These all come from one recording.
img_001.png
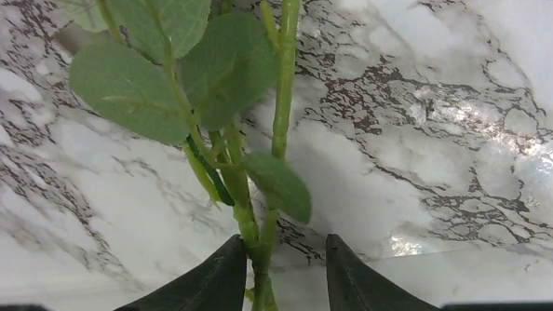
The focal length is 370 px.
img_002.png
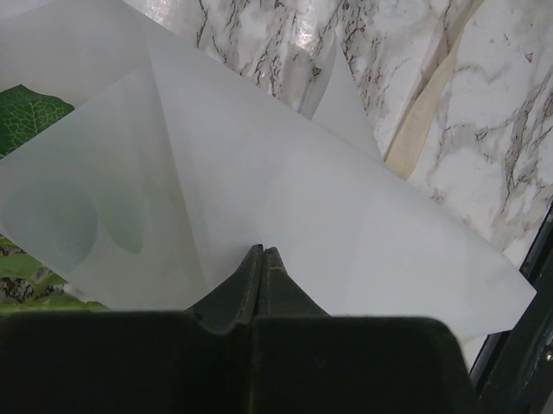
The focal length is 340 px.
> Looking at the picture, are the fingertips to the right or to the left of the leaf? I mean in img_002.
Right.
